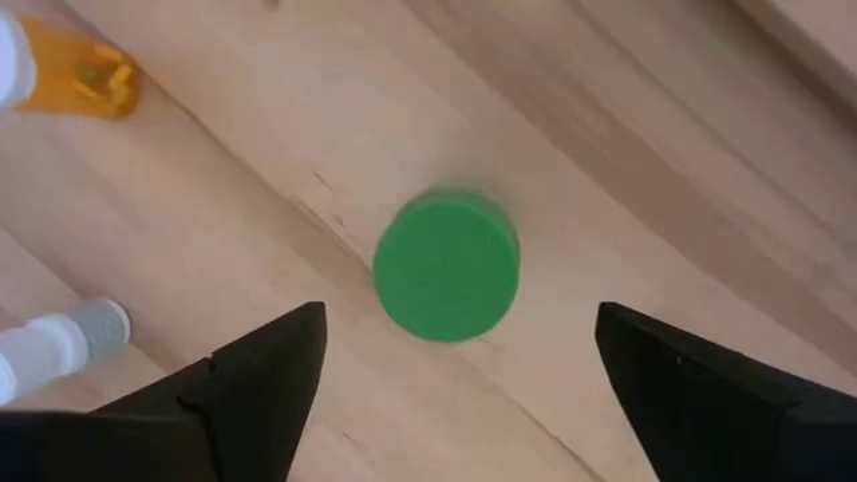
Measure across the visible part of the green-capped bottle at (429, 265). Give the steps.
Actual span ≈ 4.4 cm
Endpoints: (372, 265), (518, 265)
Span in the image = 518 - 372 = 146 px
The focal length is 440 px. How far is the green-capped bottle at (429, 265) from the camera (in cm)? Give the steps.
Depth = focal length · actual span / span in the image = 440 · 4.4 / 146 = 13.3 cm
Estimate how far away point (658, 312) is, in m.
0.216
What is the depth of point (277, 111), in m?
0.227
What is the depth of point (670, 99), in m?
0.198
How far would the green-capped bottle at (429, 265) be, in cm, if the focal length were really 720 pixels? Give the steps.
Depth = focal length · actual span / span in the image = 720 · 4.4 / 146 = 21.7 cm
